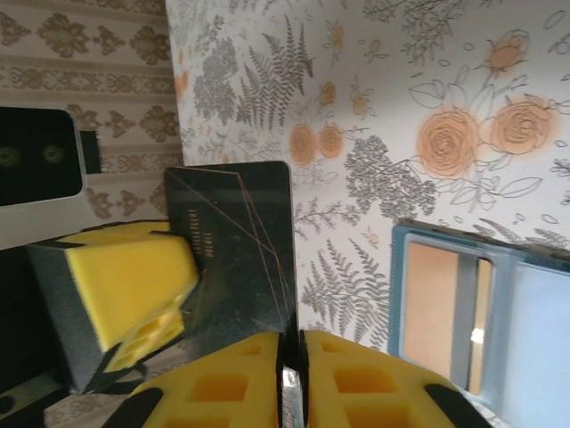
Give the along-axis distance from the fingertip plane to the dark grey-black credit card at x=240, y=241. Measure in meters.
0.015m.
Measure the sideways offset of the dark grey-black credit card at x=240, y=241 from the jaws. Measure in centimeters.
1.4cm left.
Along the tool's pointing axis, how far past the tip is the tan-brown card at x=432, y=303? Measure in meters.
0.108m.
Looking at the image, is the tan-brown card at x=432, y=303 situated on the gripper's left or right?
Right.
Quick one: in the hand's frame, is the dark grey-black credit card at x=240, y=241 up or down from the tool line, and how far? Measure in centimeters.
2.4cm up.
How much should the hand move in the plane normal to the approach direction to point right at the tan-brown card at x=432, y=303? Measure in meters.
0.094m right and 0.076m down.
